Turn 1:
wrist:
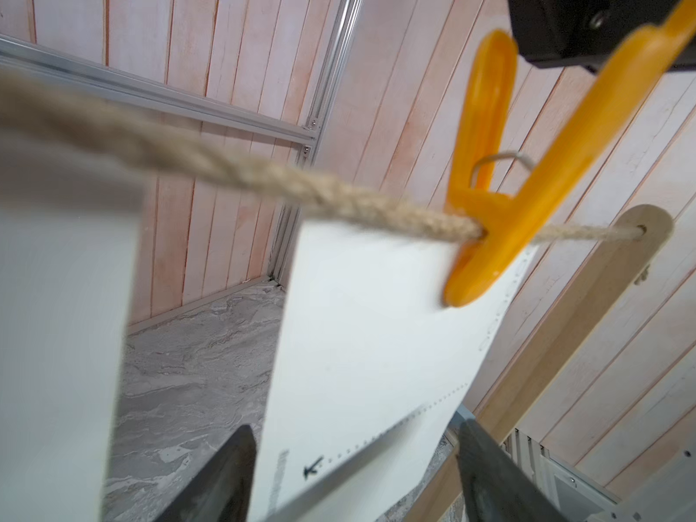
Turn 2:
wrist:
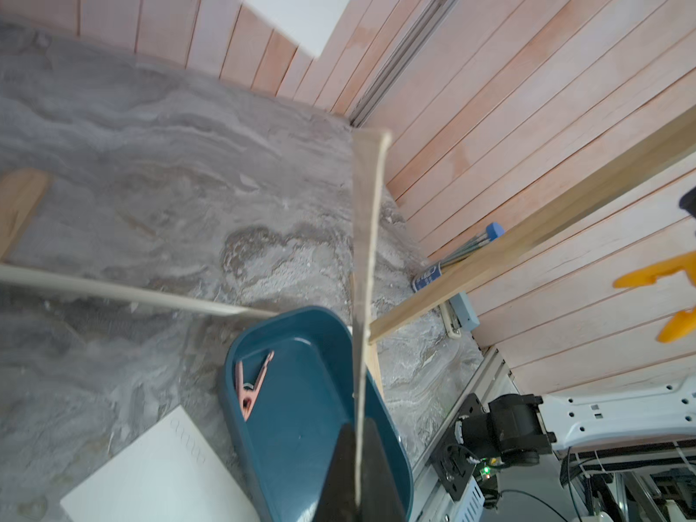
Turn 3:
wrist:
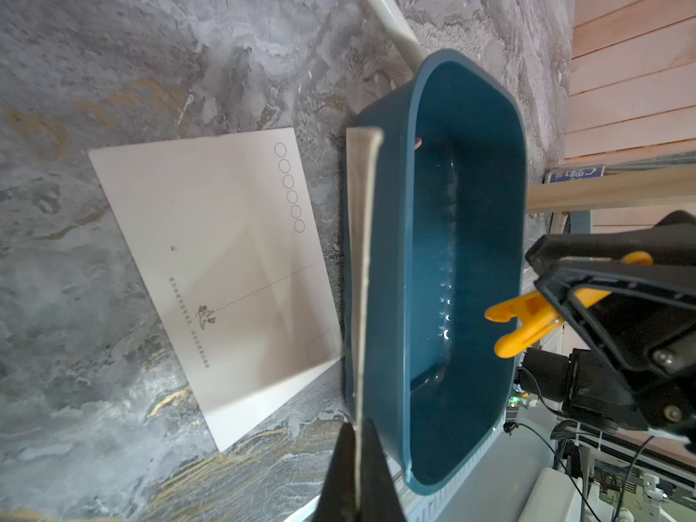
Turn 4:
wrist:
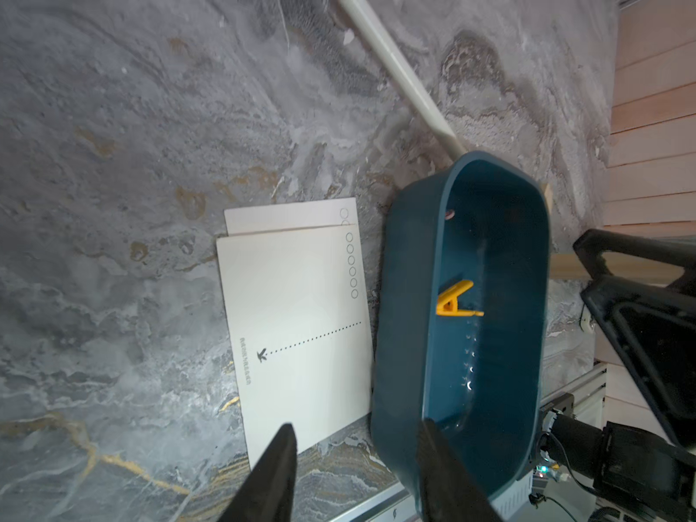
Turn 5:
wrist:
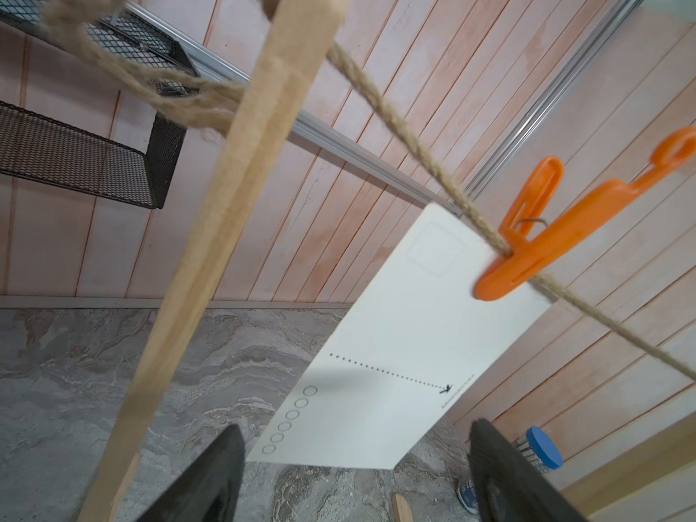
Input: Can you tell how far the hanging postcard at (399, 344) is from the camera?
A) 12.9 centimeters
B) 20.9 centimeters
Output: A
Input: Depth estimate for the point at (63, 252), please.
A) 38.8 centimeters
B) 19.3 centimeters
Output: A
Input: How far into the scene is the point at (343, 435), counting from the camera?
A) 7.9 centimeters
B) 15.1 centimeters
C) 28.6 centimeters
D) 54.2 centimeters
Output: B
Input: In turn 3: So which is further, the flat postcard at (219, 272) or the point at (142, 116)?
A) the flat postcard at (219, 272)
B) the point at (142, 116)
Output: A
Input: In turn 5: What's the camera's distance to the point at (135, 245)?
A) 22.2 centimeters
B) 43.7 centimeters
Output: B
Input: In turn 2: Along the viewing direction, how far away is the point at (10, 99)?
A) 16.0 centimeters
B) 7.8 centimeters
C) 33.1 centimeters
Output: C
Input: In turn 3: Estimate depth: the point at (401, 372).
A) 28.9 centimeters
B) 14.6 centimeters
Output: B
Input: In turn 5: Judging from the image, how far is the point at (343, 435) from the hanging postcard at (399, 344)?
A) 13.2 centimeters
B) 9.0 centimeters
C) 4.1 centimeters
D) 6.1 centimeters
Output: D
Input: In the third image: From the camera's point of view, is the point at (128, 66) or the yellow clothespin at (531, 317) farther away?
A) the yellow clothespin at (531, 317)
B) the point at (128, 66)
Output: A
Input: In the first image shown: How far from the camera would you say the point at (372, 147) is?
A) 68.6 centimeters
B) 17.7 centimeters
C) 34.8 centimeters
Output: A
